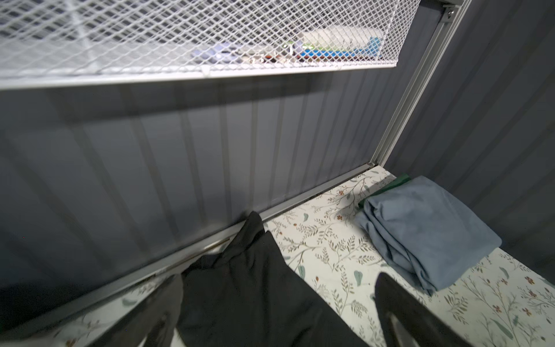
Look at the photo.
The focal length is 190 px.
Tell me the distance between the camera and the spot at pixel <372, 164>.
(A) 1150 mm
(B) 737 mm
B
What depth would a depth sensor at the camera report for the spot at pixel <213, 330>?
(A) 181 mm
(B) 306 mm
B
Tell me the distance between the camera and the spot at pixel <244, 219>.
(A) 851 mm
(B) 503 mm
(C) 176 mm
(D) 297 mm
B
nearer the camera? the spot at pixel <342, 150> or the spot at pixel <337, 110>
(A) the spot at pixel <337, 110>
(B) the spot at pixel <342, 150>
A
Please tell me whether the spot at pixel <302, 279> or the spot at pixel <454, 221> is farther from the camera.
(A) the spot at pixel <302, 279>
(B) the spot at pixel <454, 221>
B
